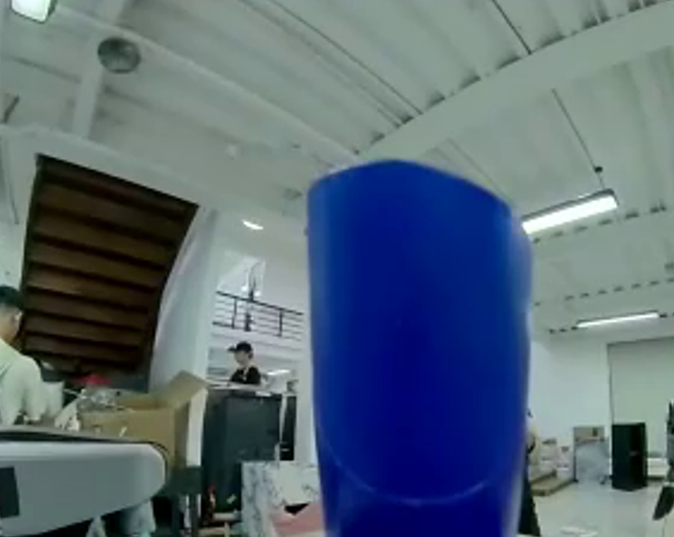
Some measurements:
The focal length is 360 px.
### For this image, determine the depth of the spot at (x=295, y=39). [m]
1.86 meters

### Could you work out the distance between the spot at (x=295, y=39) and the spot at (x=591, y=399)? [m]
5.20 meters

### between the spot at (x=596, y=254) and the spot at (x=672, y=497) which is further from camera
The spot at (x=596, y=254)

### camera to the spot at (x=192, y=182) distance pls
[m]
2.73 meters

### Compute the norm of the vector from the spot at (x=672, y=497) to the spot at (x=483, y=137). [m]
2.75 meters

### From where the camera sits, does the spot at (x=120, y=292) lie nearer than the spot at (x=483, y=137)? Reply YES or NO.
NO

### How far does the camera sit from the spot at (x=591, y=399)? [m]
3.97 meters

